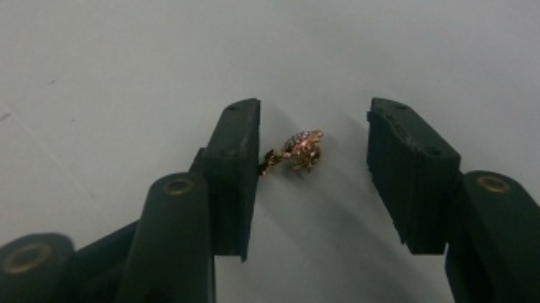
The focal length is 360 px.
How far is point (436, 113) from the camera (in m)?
0.115
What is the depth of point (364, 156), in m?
0.111
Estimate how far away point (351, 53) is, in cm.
12.2
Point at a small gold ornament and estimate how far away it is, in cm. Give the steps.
Position in the image: (298, 151)
Opposite edges: (265, 154), (319, 149)
Size in pixels = sqrt((319 - 265)^2 + (154 - 149)^2) = 54 px
Physical size: about 1.7 cm
Depth = focal length * physical size / size in pixels = 360 * 1.7 / 54 = 11.3 cm
